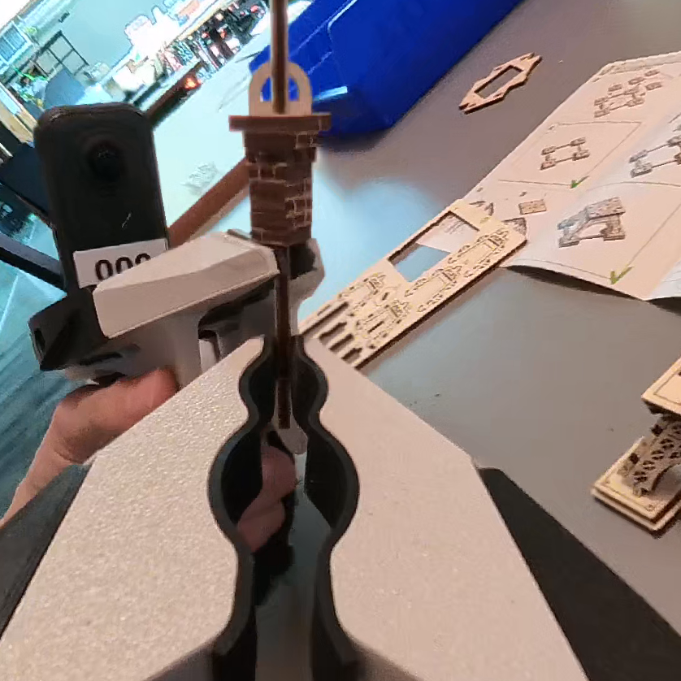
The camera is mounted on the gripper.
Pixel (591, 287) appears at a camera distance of 11.5 inches.
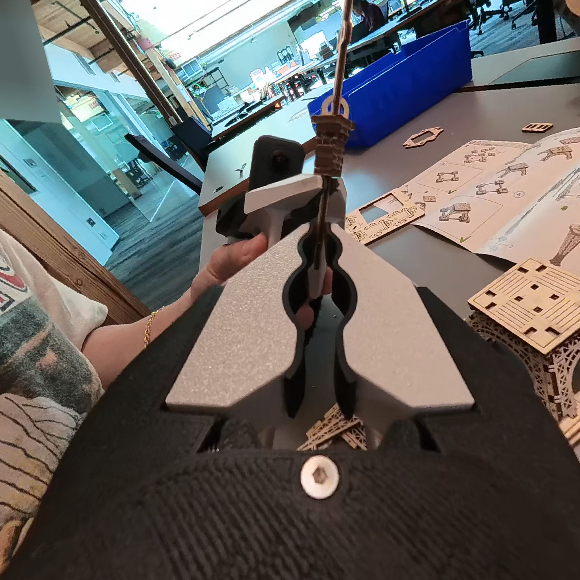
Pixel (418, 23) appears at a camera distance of 103.4 inches.
